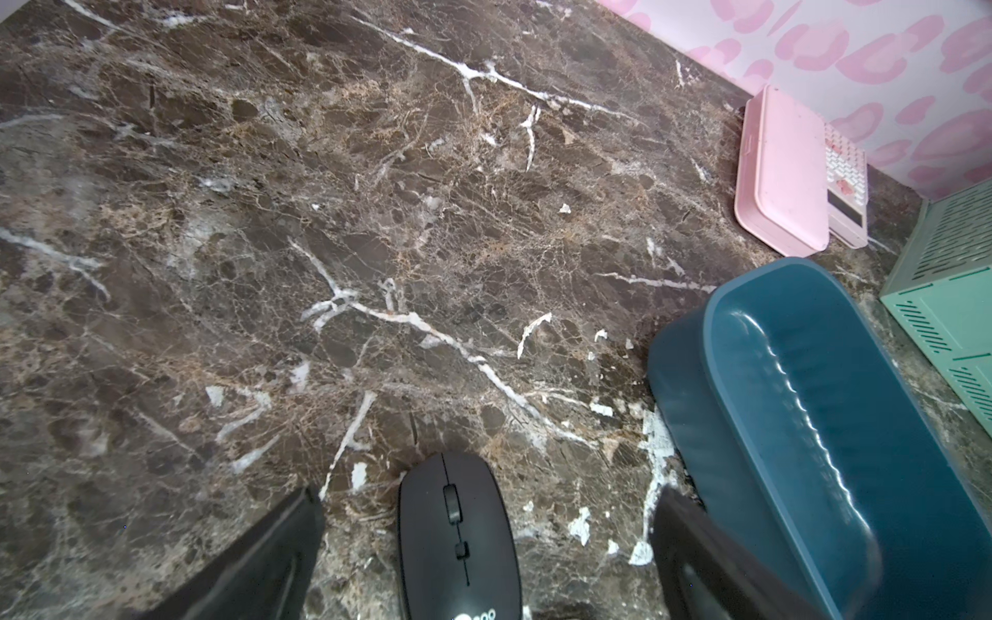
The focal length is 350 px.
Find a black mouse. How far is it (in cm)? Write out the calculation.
Pixel: (460, 571)
Opposite edges: (399, 540), (511, 534)
Apparent size = sqrt((511 - 399)^2 + (540 - 534)^2) = 112 px
Physical size ≈ 5.4 cm
Distance from the camera = focal length * physical size / apparent size = 350 * 5.4 / 112 = 16.9 cm
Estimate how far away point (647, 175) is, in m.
0.331
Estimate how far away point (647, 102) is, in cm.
36.9
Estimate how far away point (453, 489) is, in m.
0.178
